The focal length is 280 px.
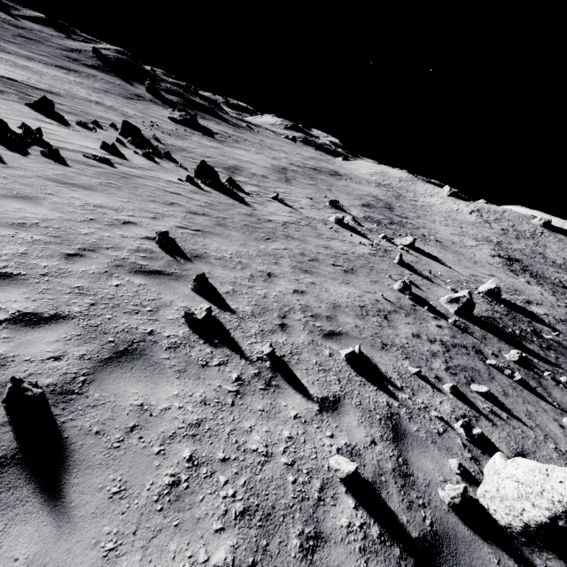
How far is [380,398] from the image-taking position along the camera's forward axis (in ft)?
16.7

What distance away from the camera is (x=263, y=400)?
12.6 ft

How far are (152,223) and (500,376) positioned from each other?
38.9 feet

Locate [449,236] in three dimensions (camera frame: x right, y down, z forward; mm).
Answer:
(23676, -6755, 40406)

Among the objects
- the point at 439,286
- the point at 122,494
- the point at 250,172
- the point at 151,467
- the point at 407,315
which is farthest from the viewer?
the point at 250,172

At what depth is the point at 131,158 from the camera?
1789 cm

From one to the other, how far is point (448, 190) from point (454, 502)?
87.5 m

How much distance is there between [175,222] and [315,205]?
63.8 feet

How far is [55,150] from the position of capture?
10961 millimetres

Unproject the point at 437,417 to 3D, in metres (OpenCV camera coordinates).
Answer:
(2.86, 2.50, 5.28)

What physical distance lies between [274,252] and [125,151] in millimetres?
15456

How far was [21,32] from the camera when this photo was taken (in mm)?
73875

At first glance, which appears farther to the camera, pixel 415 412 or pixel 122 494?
pixel 415 412

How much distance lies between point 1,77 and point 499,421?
1774 inches

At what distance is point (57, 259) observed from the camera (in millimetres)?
4812

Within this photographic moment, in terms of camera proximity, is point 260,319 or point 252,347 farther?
point 260,319

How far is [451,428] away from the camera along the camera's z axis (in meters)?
5.18

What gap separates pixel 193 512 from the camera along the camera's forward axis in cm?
238

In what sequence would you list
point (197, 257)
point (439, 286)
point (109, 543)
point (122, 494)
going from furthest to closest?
point (439, 286)
point (197, 257)
point (122, 494)
point (109, 543)

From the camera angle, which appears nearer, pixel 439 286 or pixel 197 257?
pixel 197 257

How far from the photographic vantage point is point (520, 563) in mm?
3316

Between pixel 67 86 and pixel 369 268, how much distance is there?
164 feet

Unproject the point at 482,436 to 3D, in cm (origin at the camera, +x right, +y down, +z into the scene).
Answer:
(358, 275, 511)
